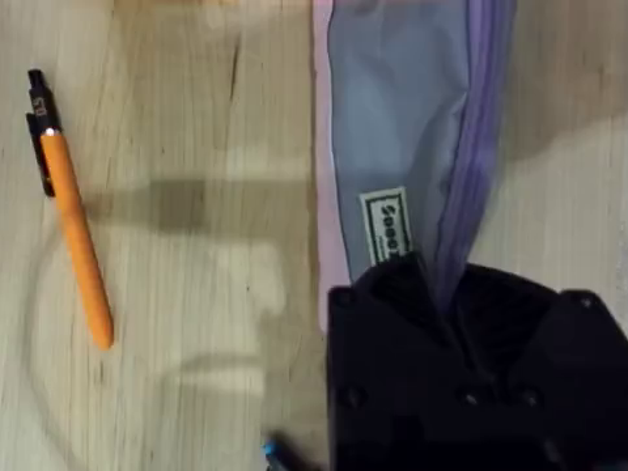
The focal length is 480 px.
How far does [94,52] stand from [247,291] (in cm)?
15.0

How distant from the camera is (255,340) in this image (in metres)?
0.256

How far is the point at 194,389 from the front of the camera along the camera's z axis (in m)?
0.253

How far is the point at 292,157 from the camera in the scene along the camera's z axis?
0.857 ft

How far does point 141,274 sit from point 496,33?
19.9 centimetres

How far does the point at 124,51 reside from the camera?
10.08 inches

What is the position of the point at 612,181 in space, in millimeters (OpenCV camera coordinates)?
(175, -32, 277)

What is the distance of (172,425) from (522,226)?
0.727 ft

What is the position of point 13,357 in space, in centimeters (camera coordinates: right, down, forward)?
(-15.5, 6.3, 24.7)

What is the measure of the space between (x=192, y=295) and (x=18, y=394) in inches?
3.98

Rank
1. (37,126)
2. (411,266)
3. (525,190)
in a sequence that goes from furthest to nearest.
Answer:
1. (525,190)
2. (37,126)
3. (411,266)

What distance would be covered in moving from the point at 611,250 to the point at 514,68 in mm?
119

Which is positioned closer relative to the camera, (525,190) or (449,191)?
(449,191)

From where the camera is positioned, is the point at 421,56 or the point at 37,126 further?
the point at 37,126

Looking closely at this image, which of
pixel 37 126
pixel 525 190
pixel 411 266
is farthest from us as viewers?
pixel 525 190

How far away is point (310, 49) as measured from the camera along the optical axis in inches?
10.40

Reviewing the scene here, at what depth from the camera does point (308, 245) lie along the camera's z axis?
26.0cm

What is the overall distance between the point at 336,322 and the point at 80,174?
0.177m

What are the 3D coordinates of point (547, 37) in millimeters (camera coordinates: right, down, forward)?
(136, -115, 276)

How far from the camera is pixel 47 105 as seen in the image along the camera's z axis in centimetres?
24.5

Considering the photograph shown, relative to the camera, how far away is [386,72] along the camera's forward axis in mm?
192

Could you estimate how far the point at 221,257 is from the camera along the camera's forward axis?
0.841ft

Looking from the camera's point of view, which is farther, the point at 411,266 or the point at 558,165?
the point at 558,165
